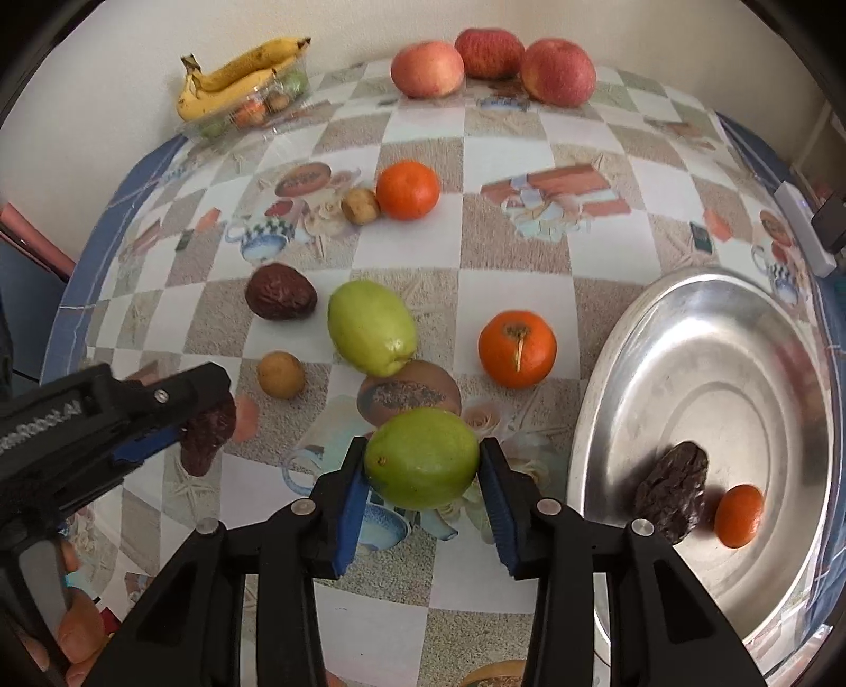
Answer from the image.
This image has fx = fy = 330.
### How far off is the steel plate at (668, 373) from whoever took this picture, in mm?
140

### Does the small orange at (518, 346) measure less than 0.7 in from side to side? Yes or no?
no

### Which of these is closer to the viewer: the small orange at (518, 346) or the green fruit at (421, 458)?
green fruit

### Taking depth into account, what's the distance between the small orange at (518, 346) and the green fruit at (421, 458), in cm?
6.5

